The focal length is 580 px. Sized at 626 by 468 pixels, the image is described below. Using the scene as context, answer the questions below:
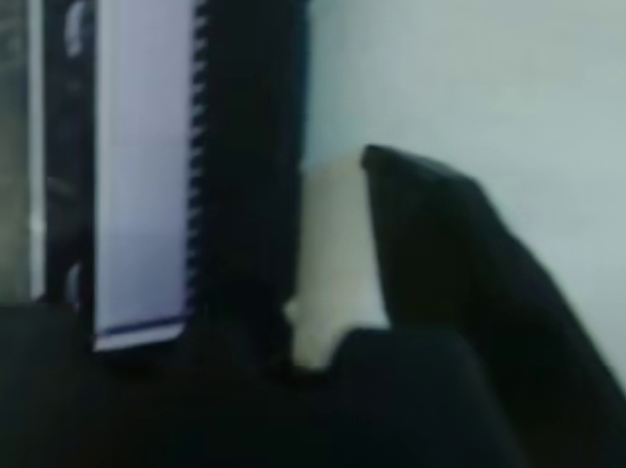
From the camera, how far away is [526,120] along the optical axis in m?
0.13

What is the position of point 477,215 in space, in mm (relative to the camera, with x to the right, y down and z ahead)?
(24, -3, 94)

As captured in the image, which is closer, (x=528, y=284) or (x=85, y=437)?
(x=85, y=437)

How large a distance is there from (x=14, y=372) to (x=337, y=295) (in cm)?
8.0

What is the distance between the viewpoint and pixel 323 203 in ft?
0.40

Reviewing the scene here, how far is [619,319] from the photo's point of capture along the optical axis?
0.446ft

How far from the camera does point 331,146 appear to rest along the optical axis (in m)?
0.12

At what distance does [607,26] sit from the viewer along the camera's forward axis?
13.9 centimetres

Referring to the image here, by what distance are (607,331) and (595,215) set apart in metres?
0.02

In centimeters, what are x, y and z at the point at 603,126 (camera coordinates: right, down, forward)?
(5.9, -2.3, 13.7)

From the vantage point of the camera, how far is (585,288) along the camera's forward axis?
0.440 ft

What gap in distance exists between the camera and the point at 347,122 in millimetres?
123

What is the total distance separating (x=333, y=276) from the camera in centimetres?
12.2

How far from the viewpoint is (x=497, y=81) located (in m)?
0.13

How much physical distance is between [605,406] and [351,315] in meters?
0.06

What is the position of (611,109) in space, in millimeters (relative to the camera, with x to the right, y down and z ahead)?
(61, -26, 138)

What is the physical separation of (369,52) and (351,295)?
50 mm

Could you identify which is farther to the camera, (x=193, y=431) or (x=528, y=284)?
(x=528, y=284)

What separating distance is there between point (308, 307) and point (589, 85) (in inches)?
2.98
